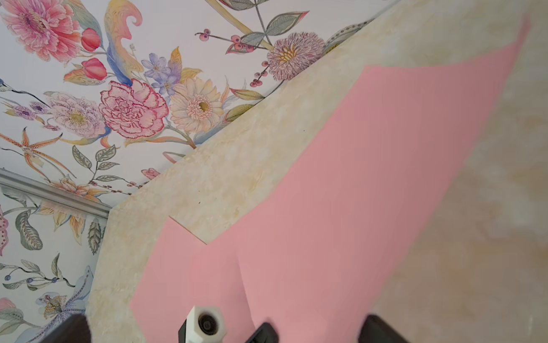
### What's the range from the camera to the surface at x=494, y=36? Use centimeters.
31.8 centimeters.

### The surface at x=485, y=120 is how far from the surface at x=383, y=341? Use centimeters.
27.0 centimeters.

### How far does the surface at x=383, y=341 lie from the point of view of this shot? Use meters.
0.089 meters.

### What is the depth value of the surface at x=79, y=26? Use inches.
14.6 inches.

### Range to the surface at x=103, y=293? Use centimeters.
63.1 centimeters.

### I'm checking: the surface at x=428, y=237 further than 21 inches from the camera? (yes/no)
No.

